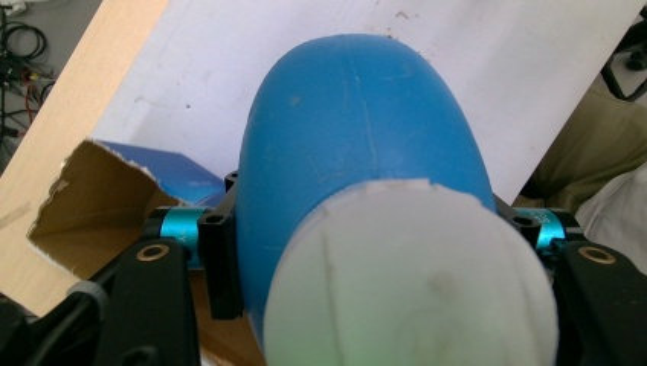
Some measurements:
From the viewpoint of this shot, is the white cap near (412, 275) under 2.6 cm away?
No
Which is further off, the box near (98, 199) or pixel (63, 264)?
The box near (98, 199)
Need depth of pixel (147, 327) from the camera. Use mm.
60 mm
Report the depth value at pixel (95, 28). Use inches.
17.4 in
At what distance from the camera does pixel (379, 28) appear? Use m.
0.409 m
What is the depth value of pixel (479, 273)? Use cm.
6.2 cm
